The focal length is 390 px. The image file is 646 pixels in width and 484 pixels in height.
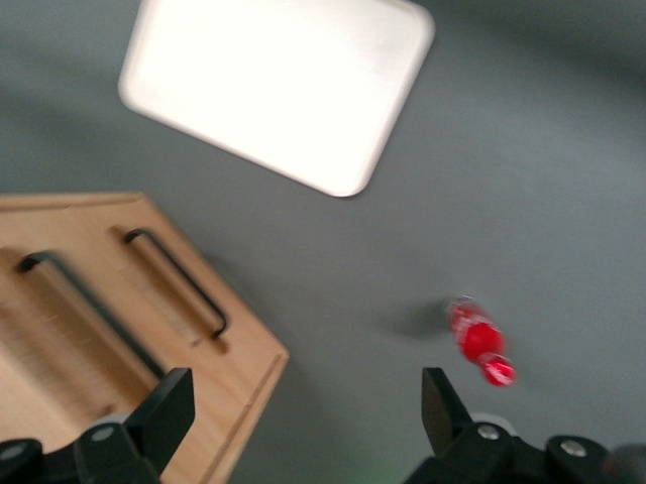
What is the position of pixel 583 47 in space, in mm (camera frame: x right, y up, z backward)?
(336, 256, -504)

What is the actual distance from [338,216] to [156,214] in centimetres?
27.9

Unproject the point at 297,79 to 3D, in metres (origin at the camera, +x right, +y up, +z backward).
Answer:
(-0.043, 0.232, -0.550)

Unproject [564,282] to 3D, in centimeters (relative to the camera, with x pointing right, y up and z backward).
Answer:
(34.2, -5.8, -55.7)

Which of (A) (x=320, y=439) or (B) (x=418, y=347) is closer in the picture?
(B) (x=418, y=347)

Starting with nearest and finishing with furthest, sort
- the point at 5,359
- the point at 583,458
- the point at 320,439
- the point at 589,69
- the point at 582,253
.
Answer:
the point at 583,458
the point at 5,359
the point at 589,69
the point at 582,253
the point at 320,439

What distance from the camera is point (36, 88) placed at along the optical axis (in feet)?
1.940

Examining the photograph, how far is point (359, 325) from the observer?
60.2 cm

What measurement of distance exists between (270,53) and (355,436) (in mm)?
605

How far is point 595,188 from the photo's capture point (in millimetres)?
531

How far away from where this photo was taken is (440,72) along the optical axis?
0.528m

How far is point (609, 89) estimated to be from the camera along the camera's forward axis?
20.04 inches

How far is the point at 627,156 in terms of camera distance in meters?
0.520

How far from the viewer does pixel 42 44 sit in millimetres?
579

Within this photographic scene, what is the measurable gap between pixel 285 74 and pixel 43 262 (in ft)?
1.255

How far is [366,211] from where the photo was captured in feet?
1.874

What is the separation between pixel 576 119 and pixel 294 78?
1.281 ft

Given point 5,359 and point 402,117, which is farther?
point 402,117

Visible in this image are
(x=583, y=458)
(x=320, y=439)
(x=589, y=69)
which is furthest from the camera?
(x=320, y=439)

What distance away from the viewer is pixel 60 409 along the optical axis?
0.906 ft

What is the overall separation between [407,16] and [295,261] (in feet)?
1.238

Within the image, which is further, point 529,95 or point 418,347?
point 418,347

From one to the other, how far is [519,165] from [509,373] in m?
0.290
